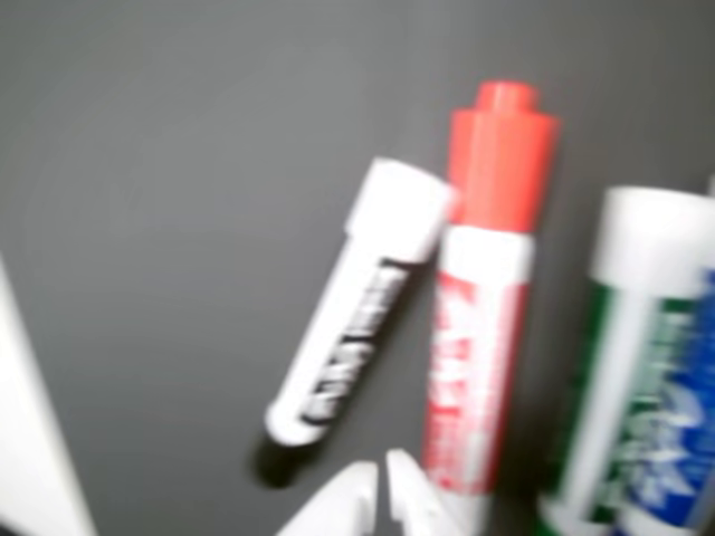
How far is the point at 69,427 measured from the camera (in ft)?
0.720

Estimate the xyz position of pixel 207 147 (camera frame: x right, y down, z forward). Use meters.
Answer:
(-0.050, -0.042, 0.130)

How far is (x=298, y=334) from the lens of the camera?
0.466 ft

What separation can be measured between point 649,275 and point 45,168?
209mm

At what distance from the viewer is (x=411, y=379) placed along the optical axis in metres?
0.128

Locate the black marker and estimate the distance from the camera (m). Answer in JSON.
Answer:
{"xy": [345, 325], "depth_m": 0.113}

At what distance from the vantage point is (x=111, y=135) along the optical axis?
5.59 inches

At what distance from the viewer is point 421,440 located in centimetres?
13.5

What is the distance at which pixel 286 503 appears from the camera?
6.89 inches

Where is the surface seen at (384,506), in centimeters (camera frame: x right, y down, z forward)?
(1.1, 9.1, 15.2)

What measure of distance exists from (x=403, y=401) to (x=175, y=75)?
13.1cm

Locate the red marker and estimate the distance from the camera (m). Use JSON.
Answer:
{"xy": [486, 303], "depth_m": 0.094}

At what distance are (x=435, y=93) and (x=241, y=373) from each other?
12.4cm

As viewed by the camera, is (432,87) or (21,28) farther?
(21,28)

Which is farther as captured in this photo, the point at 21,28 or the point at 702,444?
the point at 21,28

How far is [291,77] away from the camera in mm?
114

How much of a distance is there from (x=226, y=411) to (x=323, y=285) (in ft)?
0.266

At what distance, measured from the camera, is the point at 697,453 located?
83 millimetres

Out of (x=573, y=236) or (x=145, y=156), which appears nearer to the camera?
(x=573, y=236)
